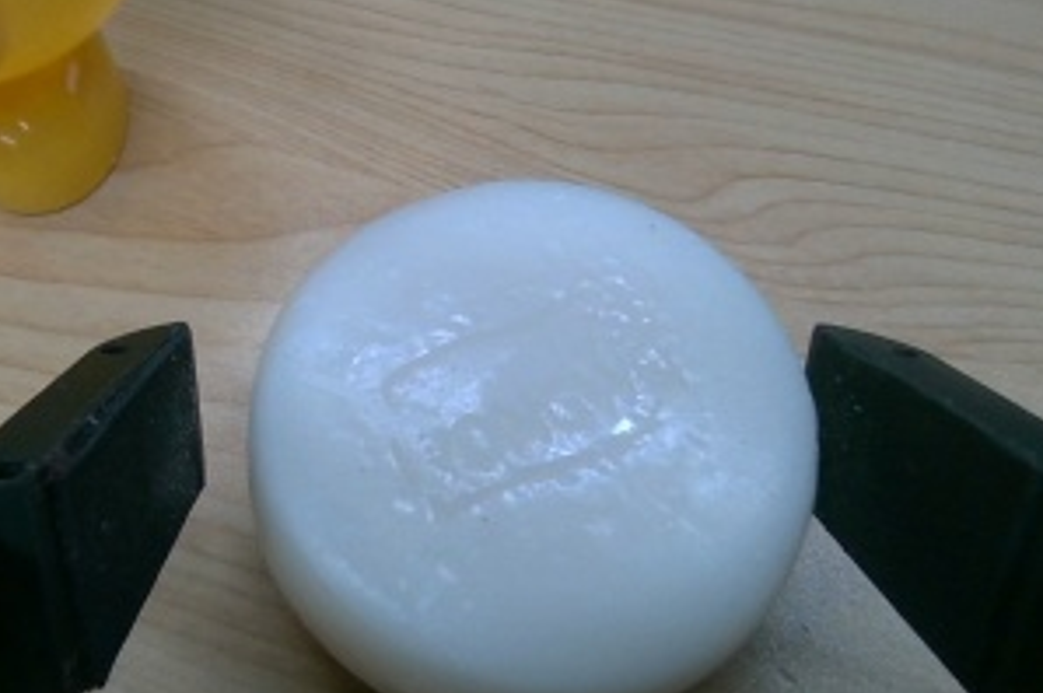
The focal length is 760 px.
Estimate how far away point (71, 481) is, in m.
0.064
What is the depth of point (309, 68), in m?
0.159
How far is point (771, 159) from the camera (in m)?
0.147
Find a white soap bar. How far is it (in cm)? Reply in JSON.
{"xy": [533, 435], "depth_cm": 8.1}
